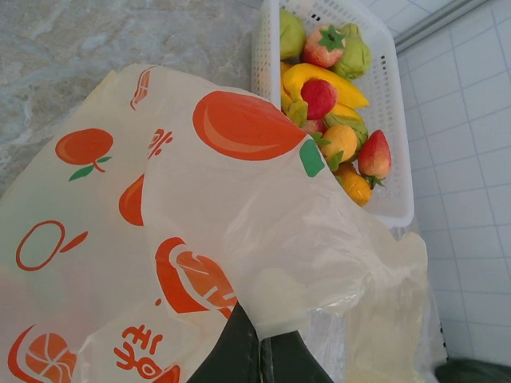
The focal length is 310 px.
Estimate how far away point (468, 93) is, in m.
0.647
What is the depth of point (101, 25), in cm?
35.5
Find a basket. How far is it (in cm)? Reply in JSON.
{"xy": [391, 203], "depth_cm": 46.8}
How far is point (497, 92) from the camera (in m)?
0.607
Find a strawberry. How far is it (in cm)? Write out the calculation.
Location: (323, 49)
Edge pixels: (307, 39), (344, 51)
Span in pixels = √((344 − 307)² + (51 − 39)²) = 39 px
Actual span ≈ 5.2 cm
Distance = focal length × actual span ÷ span in pixels = 310 × 5.2 ÷ 39 = 41.3 cm
